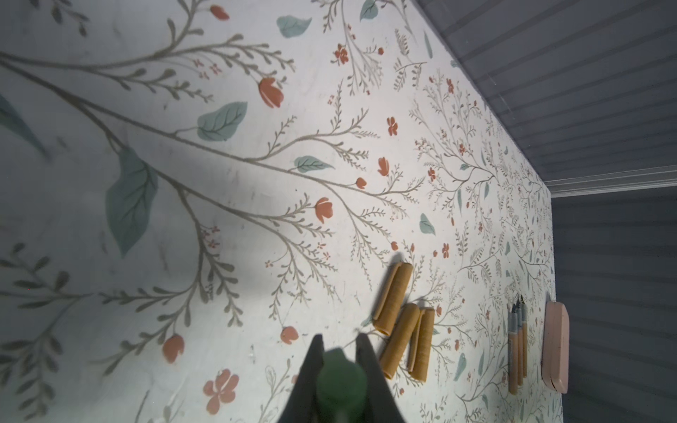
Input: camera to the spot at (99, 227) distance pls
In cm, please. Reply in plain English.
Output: In camera coordinates, the spot at (99, 227) has a depth of 9.0 centimetres.
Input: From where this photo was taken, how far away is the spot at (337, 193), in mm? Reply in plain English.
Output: The spot at (337, 193) lies at roughly 168 millimetres from the camera.
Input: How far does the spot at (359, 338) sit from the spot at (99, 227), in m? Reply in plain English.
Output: The actual distance between the spot at (99, 227) and the spot at (359, 338) is close to 0.105 metres.
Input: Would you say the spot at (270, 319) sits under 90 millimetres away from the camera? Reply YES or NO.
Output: NO.
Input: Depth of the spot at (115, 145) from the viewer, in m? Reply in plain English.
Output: Looking through the camera, the spot at (115, 145) is about 0.095 metres away.
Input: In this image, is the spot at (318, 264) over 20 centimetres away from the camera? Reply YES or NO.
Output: NO.
